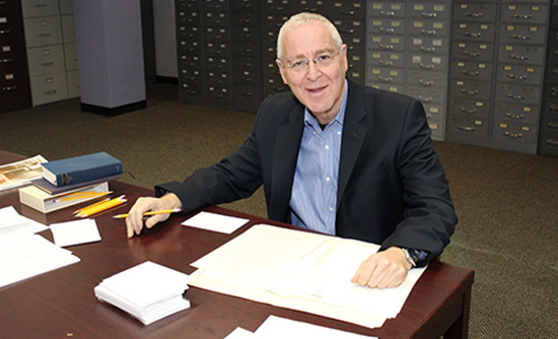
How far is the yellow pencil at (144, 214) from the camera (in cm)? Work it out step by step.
Edges: (112, 217), (182, 210)
Physical span across the view ≈ 20.0 cm
Apparent span = √((182 - 112)² + (217 - 210)²) = 70 px
Focal length ≈ 630 px
Depth = focal length · physical span / apparent span = 630 · 20.0 / 70 = 180.0 cm
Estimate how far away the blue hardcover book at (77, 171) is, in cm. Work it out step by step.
Edges: (43, 176), (121, 161)
Physical span across the view ≈ 25.7 cm
Apparent span = √((121 - 43)² + (176 - 161)²) = 79 px
Depth = focal length · physical span / apparent span = 630 · 25.7 / 79 = 204.9 cm
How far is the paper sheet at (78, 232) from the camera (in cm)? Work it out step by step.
Edges: (52, 236), (98, 228)
Physical span across the view ≈ 12.9 cm
Apparent span = √((98 - 52)² + (236 - 228)²) = 47 px
Depth = focal length · physical span / apparent span = 630 · 12.9 / 47 = 172.9 cm
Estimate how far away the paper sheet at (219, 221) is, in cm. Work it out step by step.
Edges: (181, 224), (249, 220)
Physical span across the view ≈ 19.3 cm
Apparent span = √((249 - 181)² + (224 - 220)²) = 68 px
Depth = focal length · physical span / apparent span = 630 · 19.3 / 68 = 178.8 cm
